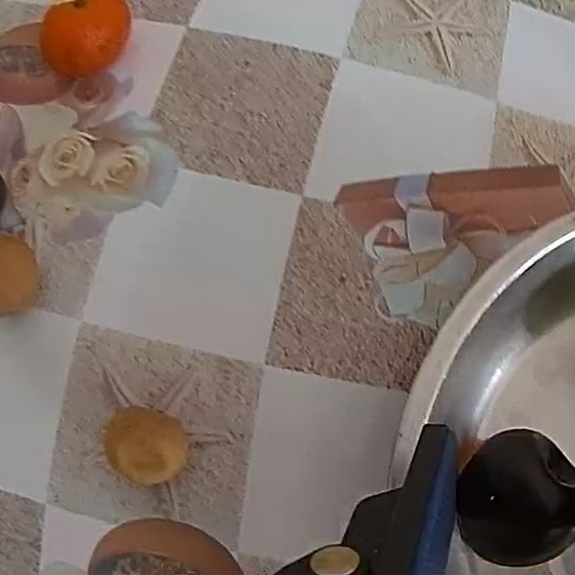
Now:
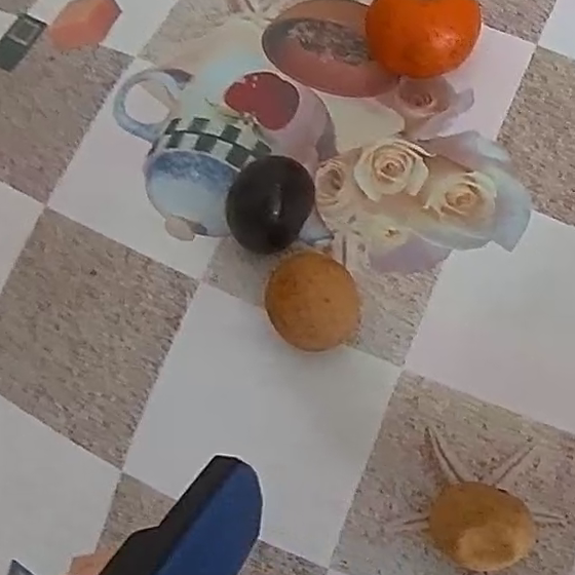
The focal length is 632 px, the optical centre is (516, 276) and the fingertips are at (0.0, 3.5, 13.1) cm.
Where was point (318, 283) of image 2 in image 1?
out of view
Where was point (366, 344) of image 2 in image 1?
[52, 305]
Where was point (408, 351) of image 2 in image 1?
[84, 306]
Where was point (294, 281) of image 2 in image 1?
out of view
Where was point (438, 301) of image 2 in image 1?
[106, 260]
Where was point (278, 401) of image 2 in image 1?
out of view
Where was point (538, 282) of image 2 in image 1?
[187, 230]
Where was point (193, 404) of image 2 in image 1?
out of view
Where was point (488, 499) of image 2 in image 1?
[139, 416]
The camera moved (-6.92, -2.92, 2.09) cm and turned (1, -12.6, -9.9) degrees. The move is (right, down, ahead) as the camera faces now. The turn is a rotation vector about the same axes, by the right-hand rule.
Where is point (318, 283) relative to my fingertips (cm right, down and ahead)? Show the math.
Match in image 1: out of view, so can't triangulate
Depth by eye: about 15.4 cm
Right of the camera: about -5.0 cm
Down from the camera: about 0.2 cm
From the fingertips = (right, down, depth) - fingertips = (-5.0, 0.2, 15.4) - (0.0, 3.5, 13.1) = (-5.0, -3.3, 2.3) cm
If I closed now, would that point be between the fingertips? no
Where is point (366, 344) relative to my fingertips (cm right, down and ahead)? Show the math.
Match in image 1: (52, 305)
Lens distortion: too large to triangulate
Depth by eye: about 17.4 cm
Right of the camera = (x - centre x) * depth / focal length = (366 - 516) * 17.4 / 632 = -4.1 cm
Down from the camera = (y - centre y) * depth / focal length = (344 - 276) * 17.4 / 632 = 1.9 cm
From the fingertips = (right, down, depth) - fingertips = (-4.1, 1.9, 17.4) - (0.0, 3.5, 13.1) = (-4.1, -1.6, 4.3) cm
If I closed now, would that point be between the fingertips? no
